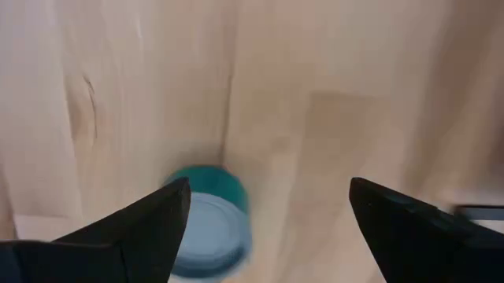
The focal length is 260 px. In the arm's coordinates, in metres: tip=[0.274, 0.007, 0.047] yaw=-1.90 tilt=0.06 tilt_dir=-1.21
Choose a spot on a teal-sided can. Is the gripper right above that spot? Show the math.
Teal-sided can: pixel (216, 246)
Going straight down, the gripper lands at: (263, 144)
Offset right in the picture ≈ -0.030 m
Offset up in the picture ≈ -0.055 m
Picture right, in the arm's axes = (cos(yaw), sin(yaw)) = (cos(-1.90), sin(-1.90)) = (-0.323, -0.946)
Picture up, in the arm's axes = (-sin(yaw), cos(yaw)) = (0.946, -0.323)
Move = offset right * picture right + offset up * picture up = -0.030 * (-0.323, -0.946) + (-0.055) * (0.946, -0.323) = (-0.042, 0.046) m
Target = tip + move = (0.274, 0.007) + (-0.042, 0.046) = (0.232, 0.053) m
Distance to move = sqrt((-0.042)^2 + 0.046^2) = 0.062 m
Lined up (within 0.02 m)? 0.062 >= 0.02, so no
